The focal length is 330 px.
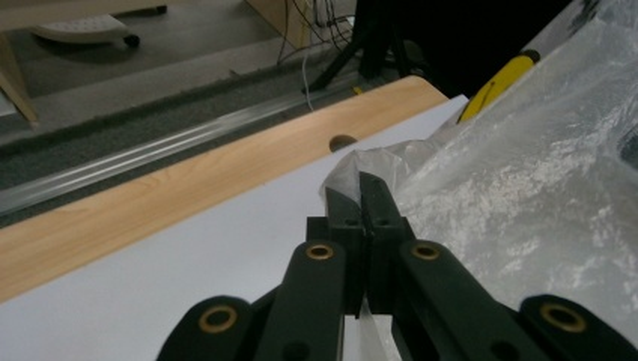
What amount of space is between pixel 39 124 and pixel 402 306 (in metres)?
1.51

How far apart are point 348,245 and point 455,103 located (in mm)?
549

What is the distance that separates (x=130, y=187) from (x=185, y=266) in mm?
141

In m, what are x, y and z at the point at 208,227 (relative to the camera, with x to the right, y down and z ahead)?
(-0.121, 0.053, 0.360)

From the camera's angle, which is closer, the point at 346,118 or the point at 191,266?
the point at 191,266

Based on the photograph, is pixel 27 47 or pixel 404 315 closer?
pixel 404 315

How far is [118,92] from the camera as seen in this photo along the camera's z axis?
4.266 ft

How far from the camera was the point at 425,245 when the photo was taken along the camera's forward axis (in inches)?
2.93

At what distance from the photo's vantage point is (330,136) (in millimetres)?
495

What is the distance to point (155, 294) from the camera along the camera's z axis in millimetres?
312

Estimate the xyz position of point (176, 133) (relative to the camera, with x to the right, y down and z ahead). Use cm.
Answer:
(-53.0, -17.6, 122.2)

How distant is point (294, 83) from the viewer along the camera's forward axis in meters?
1.48

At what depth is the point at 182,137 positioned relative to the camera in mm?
1217

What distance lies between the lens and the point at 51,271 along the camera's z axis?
0.33 metres

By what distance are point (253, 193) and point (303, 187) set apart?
0.202 feet

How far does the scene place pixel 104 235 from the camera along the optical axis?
14.02 inches

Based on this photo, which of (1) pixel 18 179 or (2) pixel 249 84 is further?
(2) pixel 249 84

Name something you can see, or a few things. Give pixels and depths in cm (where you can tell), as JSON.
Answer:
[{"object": "wooden strip", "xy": [151, 196], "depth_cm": 39.3}, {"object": "bag", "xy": [527, 187]}]
